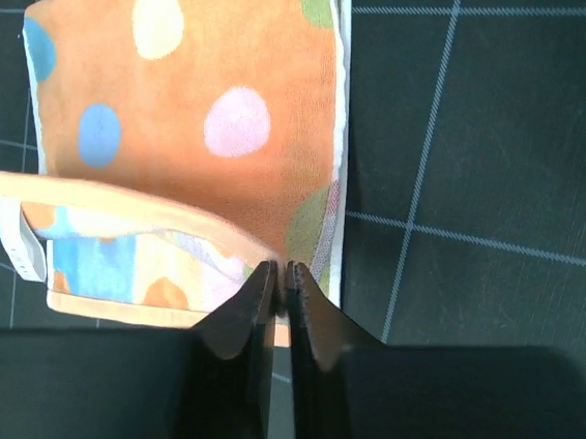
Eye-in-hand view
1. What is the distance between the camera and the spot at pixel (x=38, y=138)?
The depth is 315 millimetres.
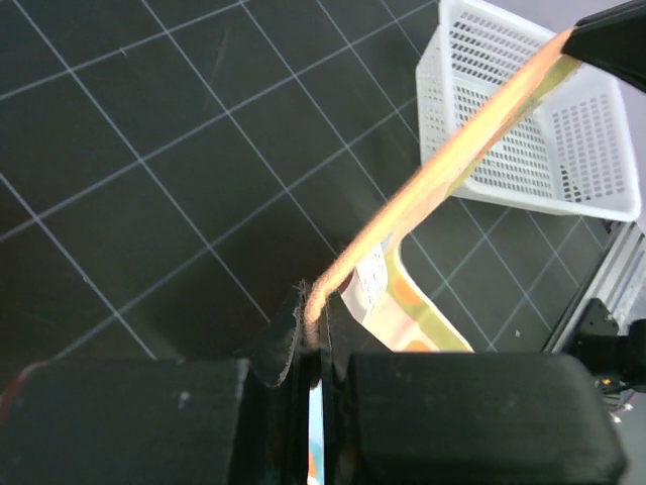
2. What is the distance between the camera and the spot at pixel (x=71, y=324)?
The depth is 340 millimetres.
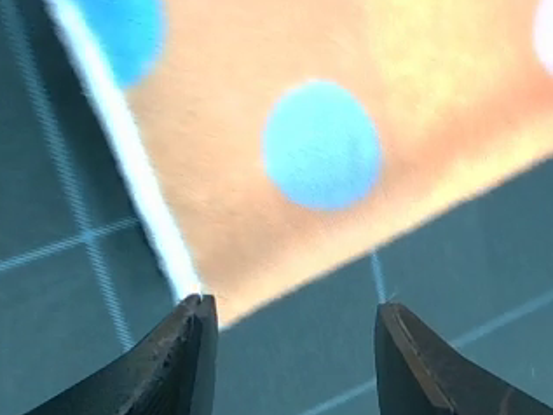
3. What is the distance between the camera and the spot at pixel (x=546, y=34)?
The depth is 263 millimetres.
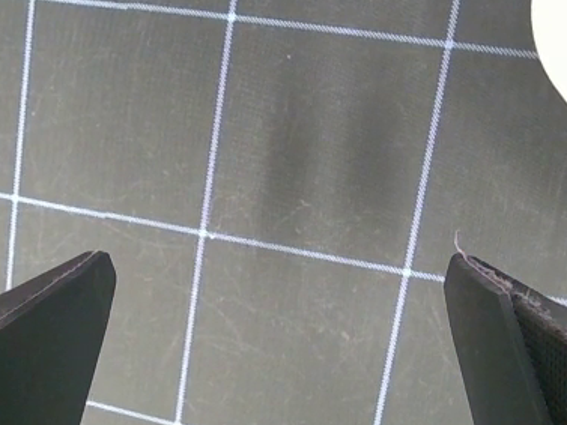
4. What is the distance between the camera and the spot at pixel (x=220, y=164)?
The depth is 296 millimetres.
